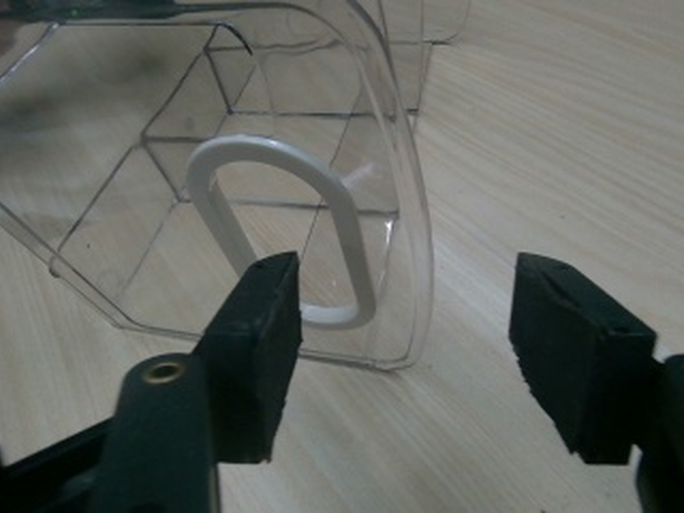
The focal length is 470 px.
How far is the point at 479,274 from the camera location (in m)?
0.202

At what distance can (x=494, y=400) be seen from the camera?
0.169 m

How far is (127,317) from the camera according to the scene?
0.217m

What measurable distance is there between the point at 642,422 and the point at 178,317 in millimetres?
189

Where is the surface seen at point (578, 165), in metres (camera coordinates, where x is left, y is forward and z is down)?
(-0.122, 0.233, -0.047)

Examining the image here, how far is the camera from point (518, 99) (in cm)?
27.0

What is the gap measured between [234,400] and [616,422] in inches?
2.32

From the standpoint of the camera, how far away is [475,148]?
0.821ft

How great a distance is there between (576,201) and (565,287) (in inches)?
6.41

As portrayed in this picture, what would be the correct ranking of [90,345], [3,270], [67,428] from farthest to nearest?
[3,270] > [90,345] > [67,428]

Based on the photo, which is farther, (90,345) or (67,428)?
(90,345)

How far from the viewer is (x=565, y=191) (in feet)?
0.733

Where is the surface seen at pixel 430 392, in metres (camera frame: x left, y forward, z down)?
(-0.034, 0.175, 0.051)

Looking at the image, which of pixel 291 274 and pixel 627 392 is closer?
pixel 627 392

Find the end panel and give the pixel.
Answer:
[129,234]

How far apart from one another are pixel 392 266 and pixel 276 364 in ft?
0.454

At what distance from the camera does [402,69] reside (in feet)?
0.985

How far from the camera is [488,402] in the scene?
169 mm
